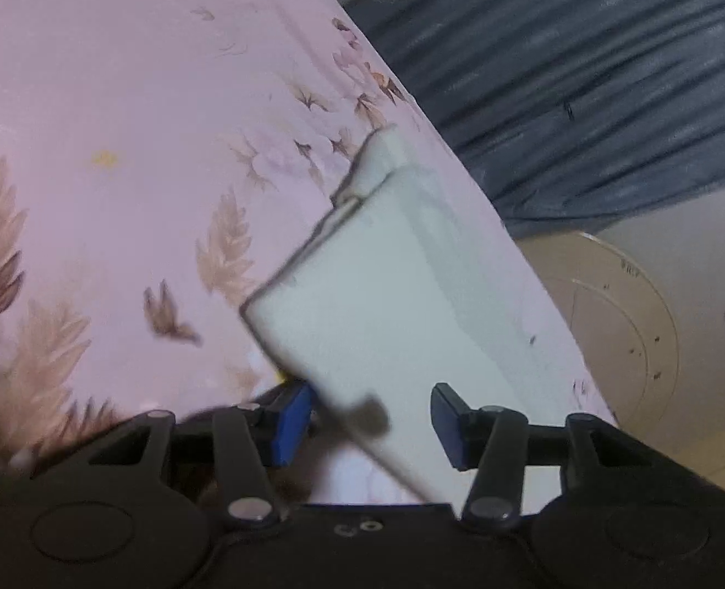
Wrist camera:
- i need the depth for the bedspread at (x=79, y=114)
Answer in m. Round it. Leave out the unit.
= 0.1
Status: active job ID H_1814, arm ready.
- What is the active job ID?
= The active job ID is H_1814.
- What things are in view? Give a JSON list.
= ["white folded cloth", "pink floral fabric", "dark grey pleated fabric", "round beige object", "black gripper with blue-tipped fingers"]
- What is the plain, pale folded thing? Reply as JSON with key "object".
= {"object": "folded cloth"}
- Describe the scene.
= A white folded cloth lies on pink fabric printed with leaves and flowers. A black gripper with two blue-tipped fingers reaches in from the bottom edge. Dark grey pleated fabric hangs at the upper right, with a round beige object below it.
